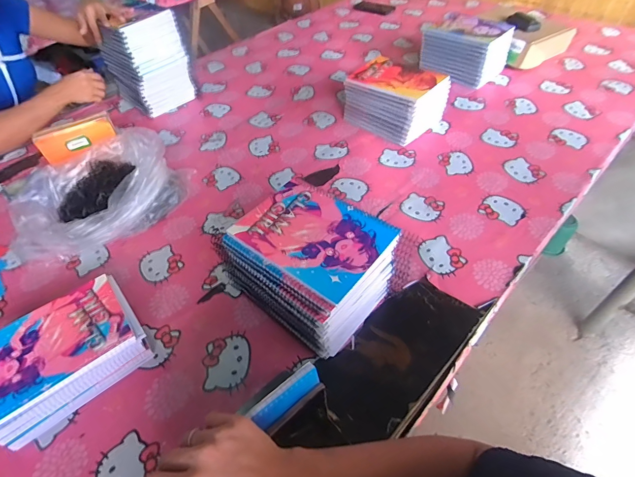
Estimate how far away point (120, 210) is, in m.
0.673
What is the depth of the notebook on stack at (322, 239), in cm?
50.3
